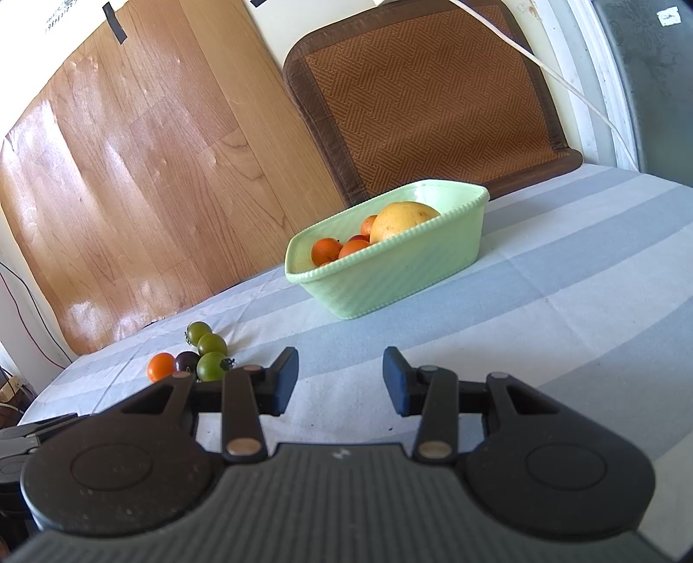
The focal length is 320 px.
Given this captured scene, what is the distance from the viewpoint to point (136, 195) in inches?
18.37

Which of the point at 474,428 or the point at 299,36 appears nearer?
the point at 474,428

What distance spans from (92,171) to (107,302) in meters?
0.278

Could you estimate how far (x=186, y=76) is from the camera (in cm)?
38.4

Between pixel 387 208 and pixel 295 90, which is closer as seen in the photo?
pixel 387 208

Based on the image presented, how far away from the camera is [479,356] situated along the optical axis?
0.519 ft

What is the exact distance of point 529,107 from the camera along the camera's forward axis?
38.4cm

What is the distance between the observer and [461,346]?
17.1 centimetres

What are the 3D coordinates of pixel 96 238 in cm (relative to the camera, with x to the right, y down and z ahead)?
(-48.1, -8.1, 50.0)

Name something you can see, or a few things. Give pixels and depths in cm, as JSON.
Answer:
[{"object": "pale green basket", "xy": [390, 277], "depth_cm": 23.0}]

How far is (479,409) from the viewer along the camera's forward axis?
85 millimetres

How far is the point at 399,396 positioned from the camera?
0.314 feet

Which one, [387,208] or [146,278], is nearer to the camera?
[387,208]

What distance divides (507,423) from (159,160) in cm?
55.9

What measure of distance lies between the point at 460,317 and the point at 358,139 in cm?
31.8

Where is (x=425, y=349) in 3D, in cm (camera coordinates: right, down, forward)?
(5.0, 4.1, 18.3)

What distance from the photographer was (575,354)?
12.4cm

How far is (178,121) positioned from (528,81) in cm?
55.1
